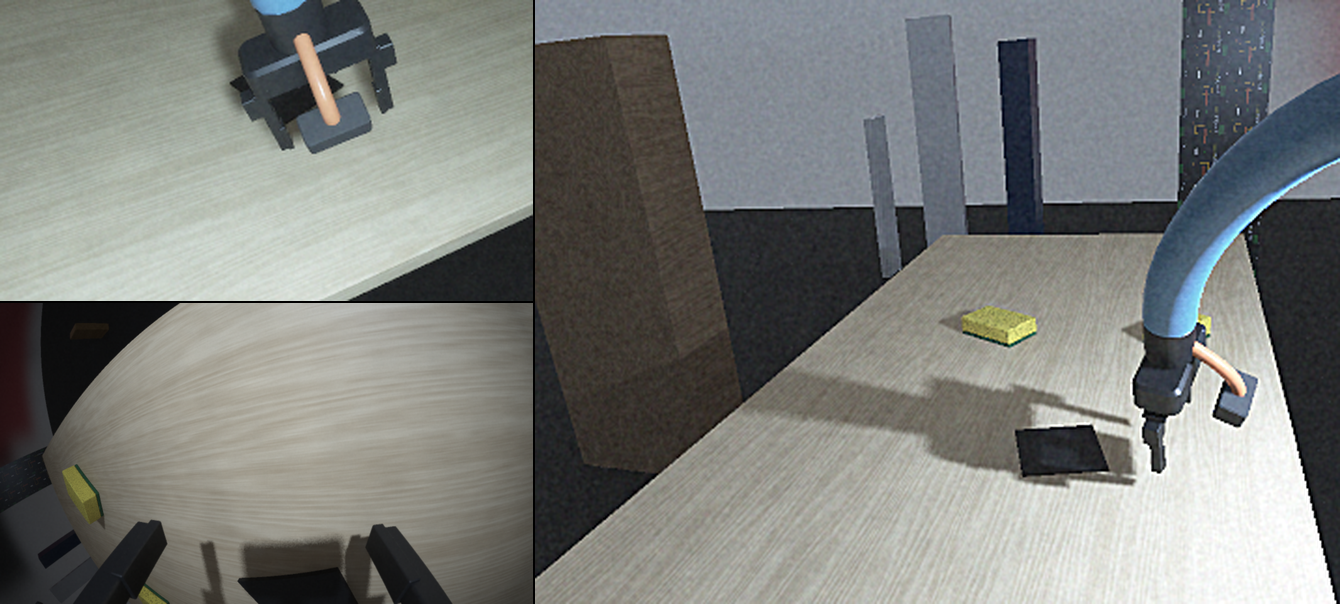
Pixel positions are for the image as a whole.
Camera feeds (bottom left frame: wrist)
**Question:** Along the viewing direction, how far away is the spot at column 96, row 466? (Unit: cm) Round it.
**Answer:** 23

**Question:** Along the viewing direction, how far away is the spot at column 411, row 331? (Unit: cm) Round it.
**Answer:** 7

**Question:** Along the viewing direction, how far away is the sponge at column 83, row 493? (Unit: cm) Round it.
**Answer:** 24

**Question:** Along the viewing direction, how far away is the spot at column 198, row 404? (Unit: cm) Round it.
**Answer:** 13

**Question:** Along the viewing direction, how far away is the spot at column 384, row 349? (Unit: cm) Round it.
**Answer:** 8

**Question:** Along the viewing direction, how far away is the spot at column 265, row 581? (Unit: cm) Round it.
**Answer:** 16

